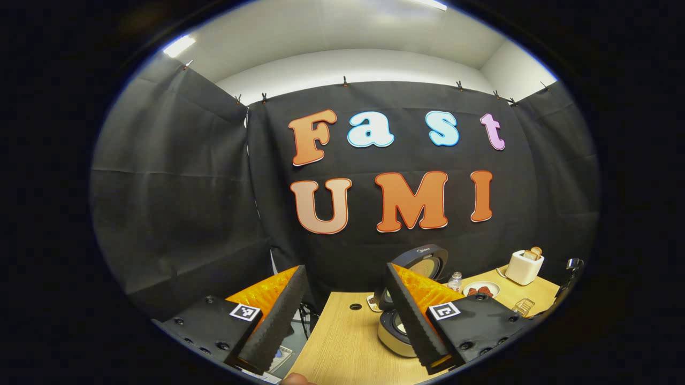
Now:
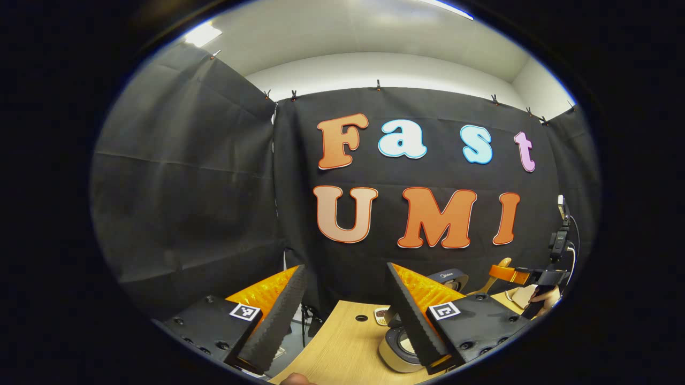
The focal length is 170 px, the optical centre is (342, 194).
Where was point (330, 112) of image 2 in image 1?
[300, 110]
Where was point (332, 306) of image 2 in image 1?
[325, 299]
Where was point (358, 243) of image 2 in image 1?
[339, 233]
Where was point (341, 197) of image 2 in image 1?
[317, 190]
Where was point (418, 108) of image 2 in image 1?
[384, 100]
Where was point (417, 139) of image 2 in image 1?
[384, 129]
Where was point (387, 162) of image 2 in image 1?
[358, 152]
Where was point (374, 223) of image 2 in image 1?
[352, 211]
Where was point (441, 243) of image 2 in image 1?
[419, 224]
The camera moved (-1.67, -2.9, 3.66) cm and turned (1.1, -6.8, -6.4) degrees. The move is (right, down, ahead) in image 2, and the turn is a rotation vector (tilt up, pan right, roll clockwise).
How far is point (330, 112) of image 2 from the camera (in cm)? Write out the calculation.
In image 1: (300, 110)
Lens distortion: too large to triangulate
Estimated depth ≈ 83.2 cm
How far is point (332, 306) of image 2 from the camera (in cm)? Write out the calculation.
In image 1: (325, 299)
Lens distortion: too large to triangulate
Estimated depth ≈ 88.9 cm
